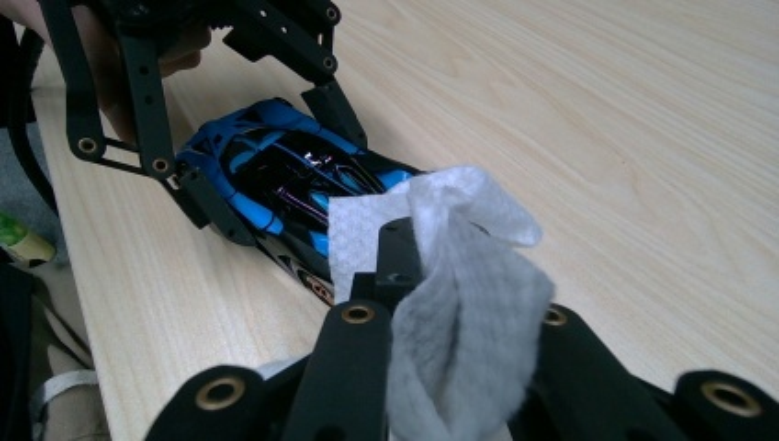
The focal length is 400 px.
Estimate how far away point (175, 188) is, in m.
0.158
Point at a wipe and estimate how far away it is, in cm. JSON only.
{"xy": [465, 320], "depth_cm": 7.7}
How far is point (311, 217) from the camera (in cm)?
16.1
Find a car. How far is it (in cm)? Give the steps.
Pixel: (276, 162)
Endpoints: (252, 233), (323, 126)
Size in pixels = √((323 - 252)² + (233 - 126)²) = 128 px
Real size ≈ 6.0 cm
Depth = focal length × real size / size in pixels = 400 × 6.0 / 128 = 18.8 cm
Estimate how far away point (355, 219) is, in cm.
12.9
